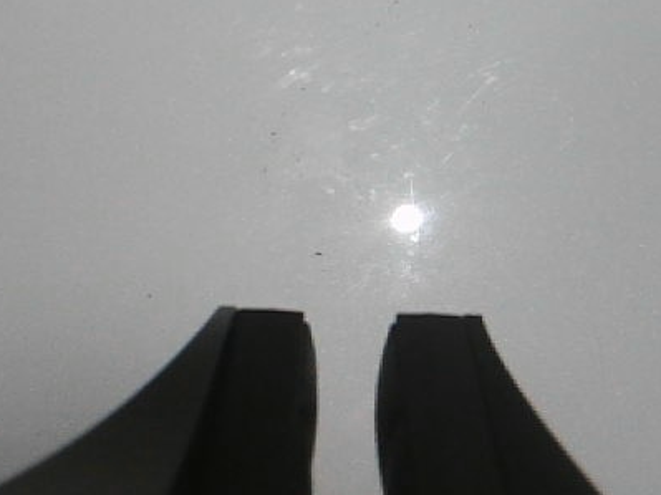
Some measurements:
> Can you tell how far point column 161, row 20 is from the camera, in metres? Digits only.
0.43
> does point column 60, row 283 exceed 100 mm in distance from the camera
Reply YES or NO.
YES
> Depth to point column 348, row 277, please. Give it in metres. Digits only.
0.33
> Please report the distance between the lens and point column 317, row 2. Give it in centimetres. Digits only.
42
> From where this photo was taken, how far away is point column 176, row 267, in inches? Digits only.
14
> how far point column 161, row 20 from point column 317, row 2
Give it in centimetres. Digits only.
9
